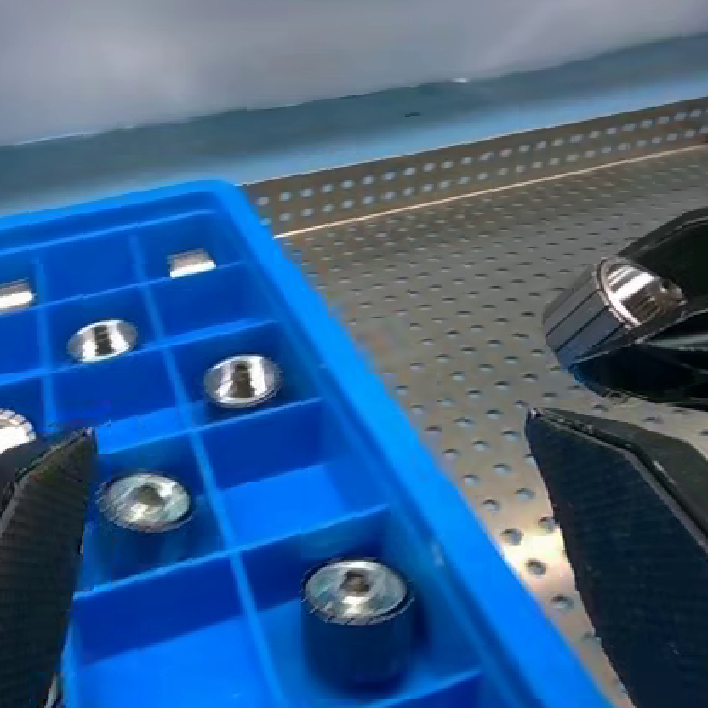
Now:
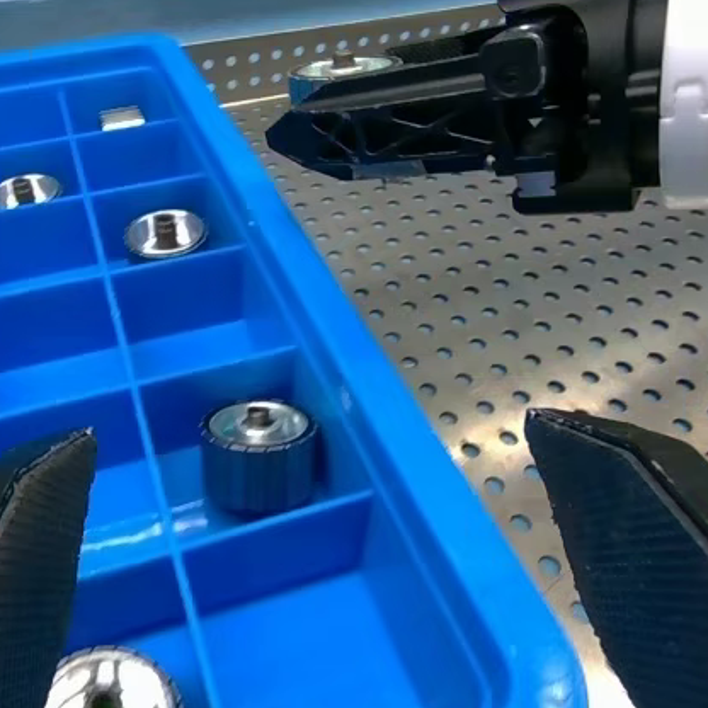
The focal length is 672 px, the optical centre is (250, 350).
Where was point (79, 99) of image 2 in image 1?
[147, 243]
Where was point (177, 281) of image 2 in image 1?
[261, 434]
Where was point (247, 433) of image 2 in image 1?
[346, 599]
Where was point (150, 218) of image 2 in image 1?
[226, 365]
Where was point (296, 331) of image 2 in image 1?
[389, 493]
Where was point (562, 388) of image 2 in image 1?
hidden
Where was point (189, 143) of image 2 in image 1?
[260, 290]
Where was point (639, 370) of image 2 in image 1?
out of view
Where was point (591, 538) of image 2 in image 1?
on the gripper
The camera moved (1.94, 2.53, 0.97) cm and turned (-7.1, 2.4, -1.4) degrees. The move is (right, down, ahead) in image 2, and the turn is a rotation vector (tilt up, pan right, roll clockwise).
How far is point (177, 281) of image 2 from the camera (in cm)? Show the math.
Same point in image 1: (261, 434)
Lens distortion: small
Without the rotation = (261, 434) rotated by (7.1, -2.4, 1.4) degrees = (232, 350)
Disparity in y = 350 - 281 = 69 px
Pixels from centre = 350 - 350 = 0 px
Depth = (focal length * move down - pixels from centre * move ahead) / disparity = (672 * 2.53 - 0 * 0.97) / 69 = (1700.16 - 0) / 69 = 1700.16 / 69 = 24.6 cm
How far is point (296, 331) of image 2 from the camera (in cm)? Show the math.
Same point in image 1: (389, 493)
Lens distortion: small
Without the rotation = (389, 493) rotated by (7.1, -2.4, 1.4) degrees = (355, 410)
Disparity in y = 410 - 331 = 79 px
Pixels from centre = 410 - 350 = 60 px
Depth = (focal length * move down - pixels from centre * move ahead) / disparity = (672 * 2.53 - 60 * 0.97) / 79 = (1700.16 - 58.2) / 79 = 1641.96 / 79 = 20.8 cm
